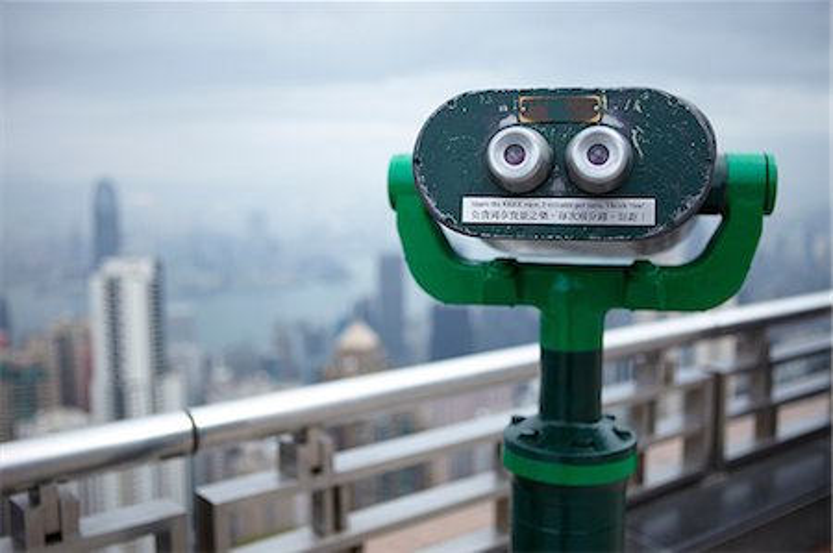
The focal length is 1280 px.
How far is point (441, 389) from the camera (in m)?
1.963
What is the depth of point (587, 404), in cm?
151.6
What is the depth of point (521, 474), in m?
1.504
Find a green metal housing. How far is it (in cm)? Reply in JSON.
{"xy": [558, 126], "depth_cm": 133.0}
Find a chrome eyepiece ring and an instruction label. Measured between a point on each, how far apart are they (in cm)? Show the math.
Chrome eyepiece ring: pixel (519, 159), depth ~ 132.7 cm
Instruction label: pixel (559, 211), depth ~ 133.2 cm
Offset across the image ~ 6.8 cm
Depth offset = 133.2 - 132.7 = 0.5 cm
Straight-line distance = sqrt(offset across the image**2 + depth offset**2) = sqrt(6.8**2 + 0.5**2) = 6.8 cm
